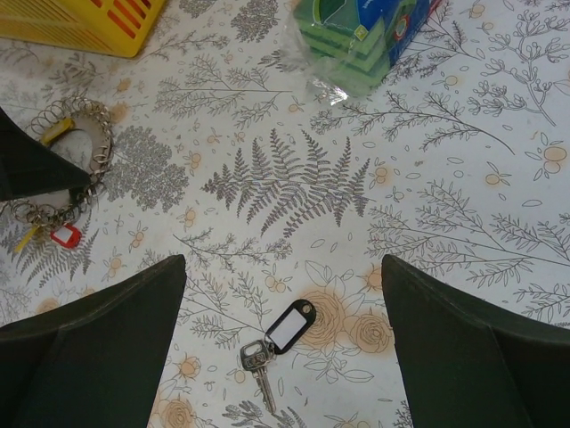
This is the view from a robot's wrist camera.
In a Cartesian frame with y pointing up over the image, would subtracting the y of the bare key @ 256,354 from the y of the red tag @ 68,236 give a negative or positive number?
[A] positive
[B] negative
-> A
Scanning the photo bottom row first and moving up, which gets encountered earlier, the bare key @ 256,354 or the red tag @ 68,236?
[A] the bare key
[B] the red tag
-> A
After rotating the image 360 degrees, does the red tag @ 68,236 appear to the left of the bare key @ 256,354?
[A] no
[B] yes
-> B
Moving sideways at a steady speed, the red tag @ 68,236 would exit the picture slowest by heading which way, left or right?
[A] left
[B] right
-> B
